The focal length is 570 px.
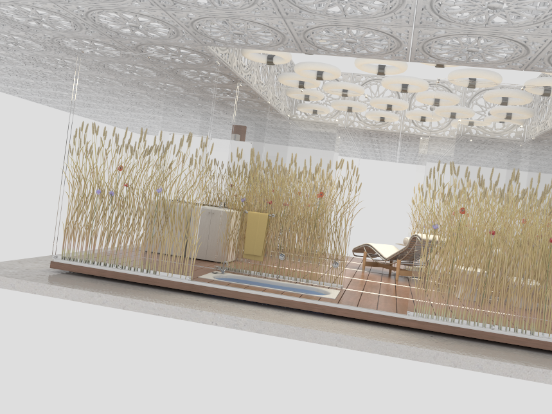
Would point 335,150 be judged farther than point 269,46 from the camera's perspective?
Yes

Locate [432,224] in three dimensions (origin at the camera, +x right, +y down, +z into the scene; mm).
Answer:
(1689, 184, 6148)

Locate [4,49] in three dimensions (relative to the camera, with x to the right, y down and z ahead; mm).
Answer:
(-4126, -2385, 8667)

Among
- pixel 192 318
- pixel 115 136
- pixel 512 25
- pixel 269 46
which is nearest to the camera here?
pixel 512 25

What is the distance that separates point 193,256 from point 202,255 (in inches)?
79.0

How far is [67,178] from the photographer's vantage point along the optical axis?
276 inches

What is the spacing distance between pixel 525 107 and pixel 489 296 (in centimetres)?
204

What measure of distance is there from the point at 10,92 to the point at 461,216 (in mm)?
11915

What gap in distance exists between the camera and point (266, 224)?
771cm

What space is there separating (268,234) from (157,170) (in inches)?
72.4

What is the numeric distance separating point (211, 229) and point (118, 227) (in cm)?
201

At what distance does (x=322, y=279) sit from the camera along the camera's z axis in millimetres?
7632

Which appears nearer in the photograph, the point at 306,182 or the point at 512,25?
the point at 512,25

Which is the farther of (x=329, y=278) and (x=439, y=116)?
(x=329, y=278)

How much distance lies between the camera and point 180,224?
672 centimetres

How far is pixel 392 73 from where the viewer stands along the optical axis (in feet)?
25.8

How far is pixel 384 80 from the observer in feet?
28.0

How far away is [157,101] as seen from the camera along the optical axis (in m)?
6.79

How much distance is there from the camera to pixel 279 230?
7755mm

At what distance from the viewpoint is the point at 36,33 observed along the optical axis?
23.9 feet

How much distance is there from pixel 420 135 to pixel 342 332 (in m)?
7.56

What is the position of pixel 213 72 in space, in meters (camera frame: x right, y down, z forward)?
(-0.74, -1.57, 6.65)

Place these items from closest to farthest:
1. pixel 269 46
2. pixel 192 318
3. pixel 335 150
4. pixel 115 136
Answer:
pixel 192 318, pixel 269 46, pixel 115 136, pixel 335 150
